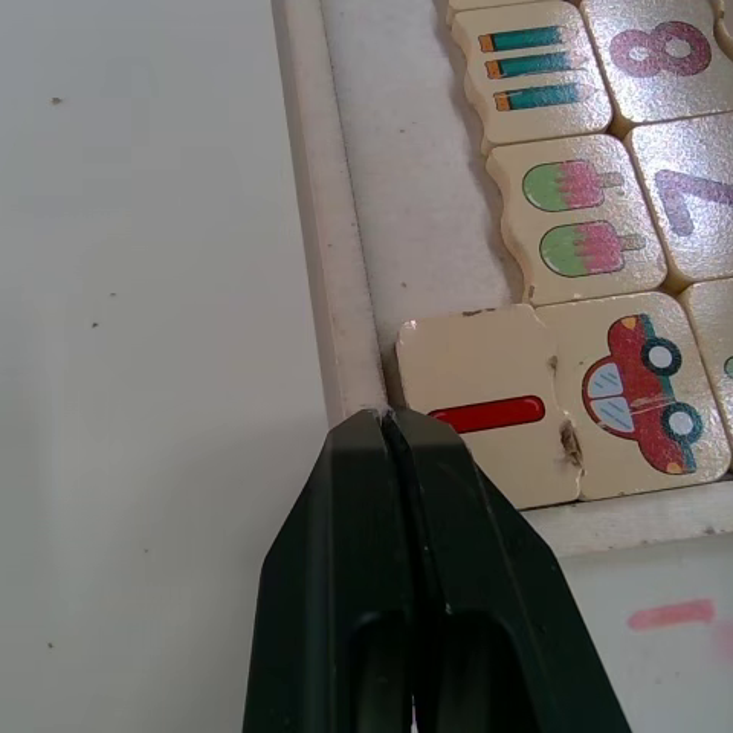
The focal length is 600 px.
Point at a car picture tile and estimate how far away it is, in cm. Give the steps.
Pixel: (634, 388)
Edge pixels: (612, 298), (660, 490)
Apparent size = √((660 - 612)² + (490 - 298)²) = 198 px
Real size ≈ 3.5 cm
Distance = focal length × real size / apparent size = 600 × 3.5 / 198 = 10.6 cm
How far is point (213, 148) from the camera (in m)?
0.129
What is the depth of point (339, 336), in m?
0.113
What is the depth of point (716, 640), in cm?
9.8
